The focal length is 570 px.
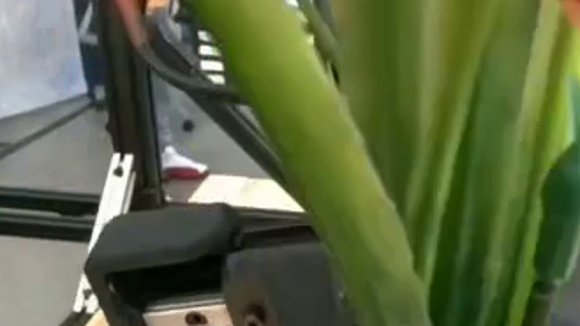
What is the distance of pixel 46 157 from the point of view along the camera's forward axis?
294.3 centimetres

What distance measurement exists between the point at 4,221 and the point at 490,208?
2.315ft

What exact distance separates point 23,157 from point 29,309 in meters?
2.590

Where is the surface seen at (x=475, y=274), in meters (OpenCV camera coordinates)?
(0.022, 0.013, 0.065)

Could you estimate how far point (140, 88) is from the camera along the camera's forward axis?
1.861 ft

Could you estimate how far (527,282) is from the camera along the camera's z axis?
6.6 cm

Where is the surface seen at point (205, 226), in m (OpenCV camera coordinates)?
(-0.022, 0.017, 0.162)

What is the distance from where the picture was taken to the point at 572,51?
0.193ft

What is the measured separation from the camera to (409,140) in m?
0.062

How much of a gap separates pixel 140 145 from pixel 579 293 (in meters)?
0.513

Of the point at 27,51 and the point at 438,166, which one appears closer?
the point at 438,166

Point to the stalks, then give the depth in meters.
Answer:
(438, 240), 0.065 meters

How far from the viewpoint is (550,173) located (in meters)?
0.062

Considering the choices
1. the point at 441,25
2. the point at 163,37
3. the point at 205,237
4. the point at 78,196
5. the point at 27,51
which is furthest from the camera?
the point at 27,51

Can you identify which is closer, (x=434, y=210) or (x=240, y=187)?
(x=434, y=210)

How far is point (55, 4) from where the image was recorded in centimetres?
347.1

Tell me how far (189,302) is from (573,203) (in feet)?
0.436

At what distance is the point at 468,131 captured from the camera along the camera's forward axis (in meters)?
0.061
